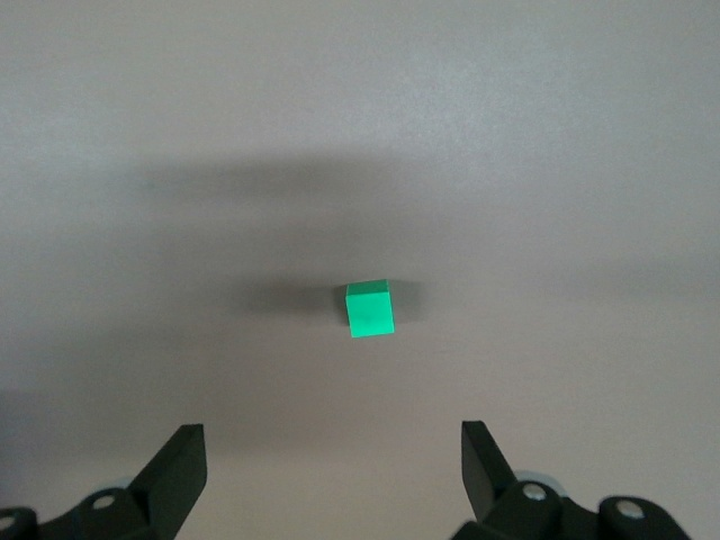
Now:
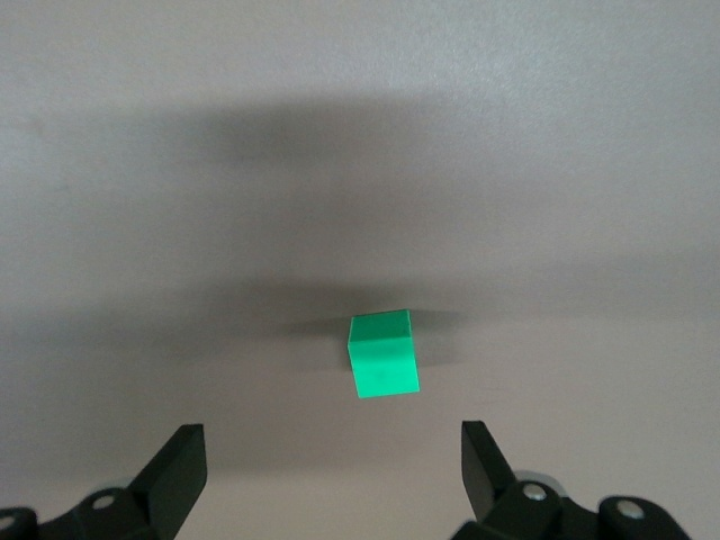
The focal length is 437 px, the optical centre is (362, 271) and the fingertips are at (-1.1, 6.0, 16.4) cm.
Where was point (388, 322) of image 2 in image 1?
[373, 285]
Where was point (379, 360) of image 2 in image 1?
[366, 308]
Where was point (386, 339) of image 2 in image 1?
[372, 293]
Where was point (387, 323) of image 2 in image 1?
[373, 285]
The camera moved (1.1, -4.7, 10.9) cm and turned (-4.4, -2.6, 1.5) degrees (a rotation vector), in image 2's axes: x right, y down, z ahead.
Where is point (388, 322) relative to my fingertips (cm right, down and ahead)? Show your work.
Match in image 1: (373, 285)
Lens distortion: small
With the camera's turn undone = (373, 285) rotated by (4.4, 2.6, -1.5) degrees = (393, 251)
Shift in y = 251 - 322 = -71 px
Pixels from centre = 251 - 271 = -20 px
Depth = (focal length · move down - pixels from centre · move ahead) / shift = (437 · (-4.7) - (-20) · 10.9) / (-71) = (-2053.9 - (-218)) / (-71) = -1835.9 / (-71) = 25.9 cm
Right of the camera = (x - centre x) · depth / focal length = (388 - 362) · 25.9 / 437 = 1.5 cm
Down from the camera = (y - centre y) · depth / focal length = (322 - 271) · 25.9 / 437 = 3.0 cm
From the fingertips = (right, down, depth) - fingertips = (1.5, 3.0, 25.9) - (-1.1, 6.0, 16.4) = (2.6, -3.0, 9.5) cm
Between the fingers? no
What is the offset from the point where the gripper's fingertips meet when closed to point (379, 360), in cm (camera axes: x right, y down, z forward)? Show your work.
Match in image 1: (366, 308)
Lens distortion: small
With the camera's turn undone = (366, 308) rotated by (4.4, 2.6, -1.5) degrees = (386, 274)
Shift in y = 274 - 360 = -86 px
Pixels from centre = 274 - 271 = 3 px
Depth = (focal length · move down - pixels from centre · move ahead) / shift = (437 · (-4.7) - 3 · 10.9) / (-86) = (-2053.9 - 32.7) / (-86) = -2086.6 / (-86) = 24.3 cm
Right of the camera = (x - centre x) · depth / focal length = (379 - 362) · 24.3 / 437 = 0.9 cm
Down from the camera = (y - centre y) · depth / focal length = (360 - 271) · 24.3 / 437 = 4.9 cm
From the fingertips = (right, down, depth) - fingertips = (0.9, 4.9, 24.3) - (-1.1, 6.0, 16.4) = (2.0, -1.1, 7.9) cm
Between the fingers? no
